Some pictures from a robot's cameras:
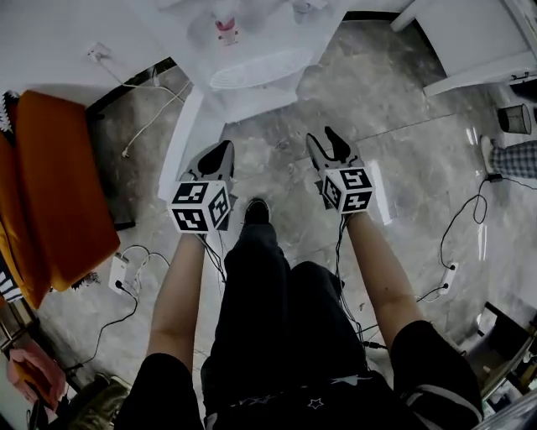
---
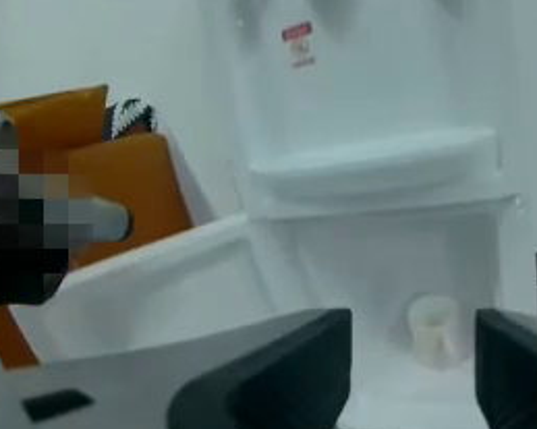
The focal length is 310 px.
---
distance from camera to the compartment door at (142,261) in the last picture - 360 mm
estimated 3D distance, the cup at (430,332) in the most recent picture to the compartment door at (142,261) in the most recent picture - 392 mm
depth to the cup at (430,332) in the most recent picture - 425 mm
